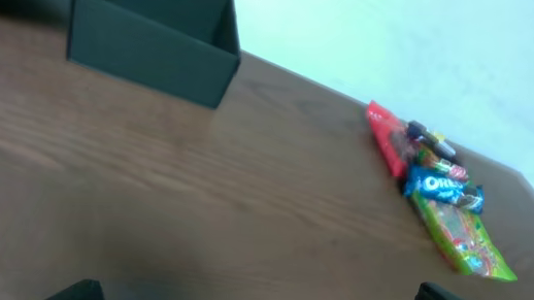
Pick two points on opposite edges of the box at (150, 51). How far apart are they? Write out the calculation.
Real span: about 19.0 cm
Edges: (68, 51), (239, 51)
Span in pixels = 239 - 68 = 171 px
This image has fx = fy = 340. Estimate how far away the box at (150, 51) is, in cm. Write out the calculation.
Depth = focal length * real span / span in pixels = 340 * 19.0 / 171 = 37.8 cm
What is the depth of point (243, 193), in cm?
37.5
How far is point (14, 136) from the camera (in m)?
0.29
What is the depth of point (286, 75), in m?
0.61
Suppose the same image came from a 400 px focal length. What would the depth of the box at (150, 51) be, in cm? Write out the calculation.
Depth = focal length * real span / span in pixels = 400 * 19.0 / 171 = 44.4 cm
